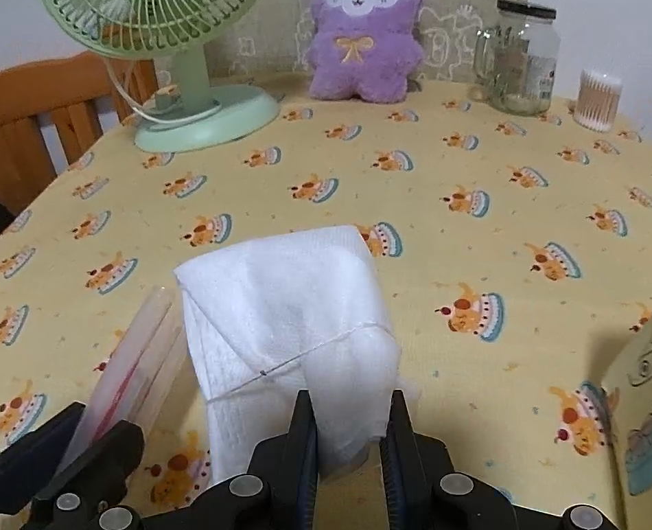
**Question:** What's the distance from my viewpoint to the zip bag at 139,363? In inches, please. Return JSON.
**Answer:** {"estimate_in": 5.9}

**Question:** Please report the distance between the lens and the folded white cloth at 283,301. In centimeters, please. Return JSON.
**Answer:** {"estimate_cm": 12.9}

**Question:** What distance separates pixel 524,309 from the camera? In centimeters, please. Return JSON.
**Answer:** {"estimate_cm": 21.6}

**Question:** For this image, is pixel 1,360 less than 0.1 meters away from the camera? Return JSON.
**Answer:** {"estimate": false}

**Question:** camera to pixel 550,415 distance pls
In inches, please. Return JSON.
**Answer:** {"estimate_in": 6.5}

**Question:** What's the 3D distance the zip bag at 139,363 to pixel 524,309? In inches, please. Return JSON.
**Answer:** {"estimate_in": 7.7}

